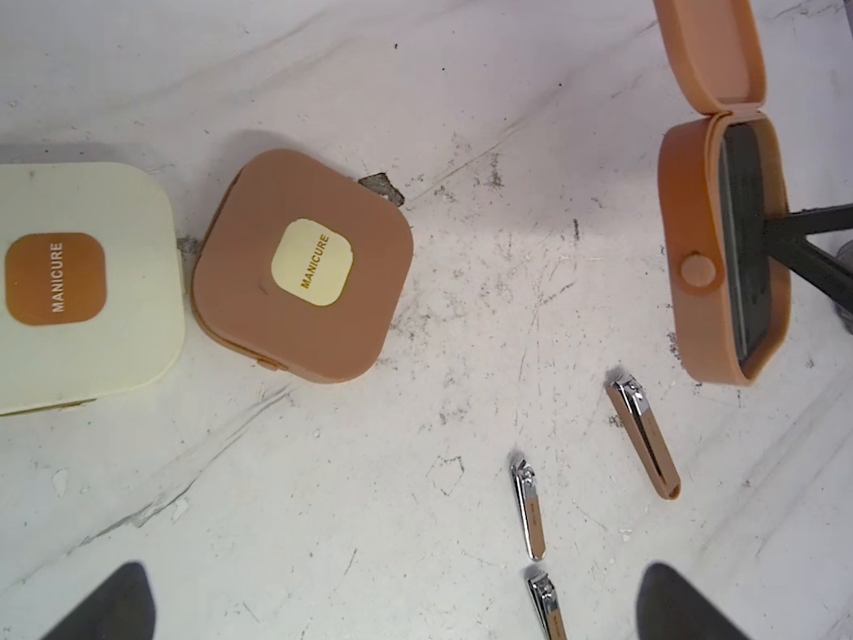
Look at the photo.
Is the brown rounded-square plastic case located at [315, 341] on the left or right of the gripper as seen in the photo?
left
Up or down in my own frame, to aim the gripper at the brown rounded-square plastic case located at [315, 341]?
down
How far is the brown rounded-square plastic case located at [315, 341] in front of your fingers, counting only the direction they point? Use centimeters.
18
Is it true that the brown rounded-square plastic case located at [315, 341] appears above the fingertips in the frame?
yes
